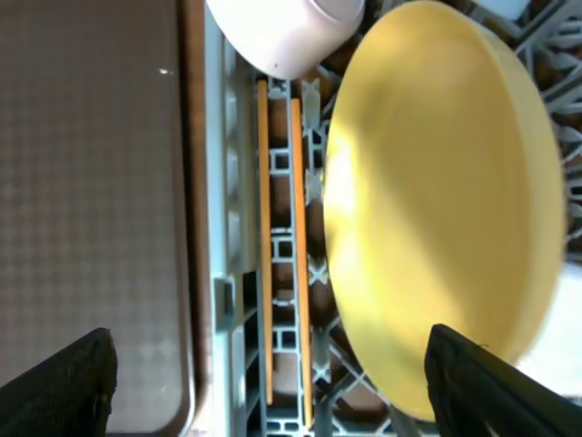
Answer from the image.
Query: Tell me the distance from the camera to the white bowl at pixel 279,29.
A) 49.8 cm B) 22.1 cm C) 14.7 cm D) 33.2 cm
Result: B
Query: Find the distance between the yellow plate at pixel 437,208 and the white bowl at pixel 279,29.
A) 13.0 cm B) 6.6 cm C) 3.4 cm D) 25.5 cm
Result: A
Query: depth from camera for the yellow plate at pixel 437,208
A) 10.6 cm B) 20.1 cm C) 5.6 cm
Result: B
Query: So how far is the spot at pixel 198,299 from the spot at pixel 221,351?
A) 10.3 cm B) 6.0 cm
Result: A
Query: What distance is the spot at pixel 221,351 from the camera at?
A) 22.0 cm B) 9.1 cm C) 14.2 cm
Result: A
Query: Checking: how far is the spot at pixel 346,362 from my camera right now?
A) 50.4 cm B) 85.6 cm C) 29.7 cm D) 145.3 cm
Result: C
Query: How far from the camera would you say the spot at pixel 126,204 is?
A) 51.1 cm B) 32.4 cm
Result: B
